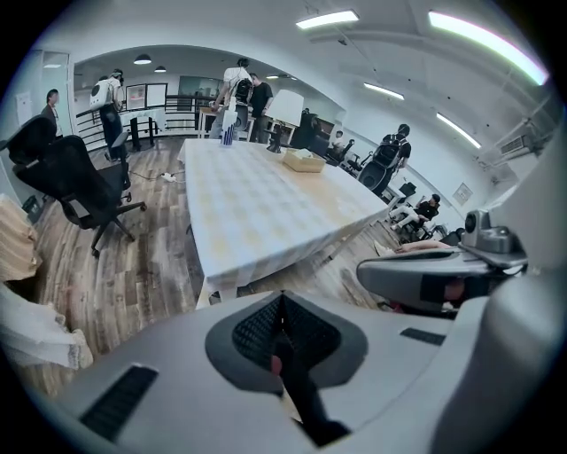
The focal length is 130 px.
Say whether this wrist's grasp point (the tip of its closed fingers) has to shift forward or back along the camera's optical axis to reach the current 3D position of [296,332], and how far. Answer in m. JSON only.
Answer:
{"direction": "back", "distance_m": 0.029}

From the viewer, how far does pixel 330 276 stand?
3.695 ft

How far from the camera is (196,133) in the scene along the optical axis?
238.9 cm

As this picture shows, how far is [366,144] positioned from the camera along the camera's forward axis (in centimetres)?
294.1

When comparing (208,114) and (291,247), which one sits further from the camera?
(208,114)

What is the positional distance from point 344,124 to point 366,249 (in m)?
3.773

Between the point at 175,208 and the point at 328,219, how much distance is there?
126.8cm

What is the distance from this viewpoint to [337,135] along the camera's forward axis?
10.014ft

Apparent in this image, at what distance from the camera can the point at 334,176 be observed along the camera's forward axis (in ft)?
2.420

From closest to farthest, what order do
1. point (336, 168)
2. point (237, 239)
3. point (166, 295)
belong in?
point (237, 239) → point (166, 295) → point (336, 168)

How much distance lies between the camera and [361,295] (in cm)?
108.3

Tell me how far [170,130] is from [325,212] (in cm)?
360.5

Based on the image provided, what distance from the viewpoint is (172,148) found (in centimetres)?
177.8

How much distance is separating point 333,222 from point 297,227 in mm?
137

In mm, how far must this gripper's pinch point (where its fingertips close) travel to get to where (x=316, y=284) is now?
1049

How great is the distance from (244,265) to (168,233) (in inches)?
40.48

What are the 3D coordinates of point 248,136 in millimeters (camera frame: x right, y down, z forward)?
(-646, -1780, 2316)

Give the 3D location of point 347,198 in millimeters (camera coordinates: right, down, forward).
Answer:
(304, -126, 566)

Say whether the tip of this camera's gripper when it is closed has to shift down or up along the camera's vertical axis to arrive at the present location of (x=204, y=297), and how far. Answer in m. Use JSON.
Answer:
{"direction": "down", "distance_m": 0.075}

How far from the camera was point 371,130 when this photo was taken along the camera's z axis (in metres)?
2.714

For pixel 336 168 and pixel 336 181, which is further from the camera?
pixel 336 168

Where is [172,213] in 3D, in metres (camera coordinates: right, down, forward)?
(-0.950, -0.110, 0.975)

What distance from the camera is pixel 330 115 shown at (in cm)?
315.6

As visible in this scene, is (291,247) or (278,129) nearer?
(291,247)

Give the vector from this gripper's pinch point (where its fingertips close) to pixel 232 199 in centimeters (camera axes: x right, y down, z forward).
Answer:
(-12.5, -11.8, 19.7)

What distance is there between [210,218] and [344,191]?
606 millimetres

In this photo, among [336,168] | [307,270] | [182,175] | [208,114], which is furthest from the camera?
[208,114]
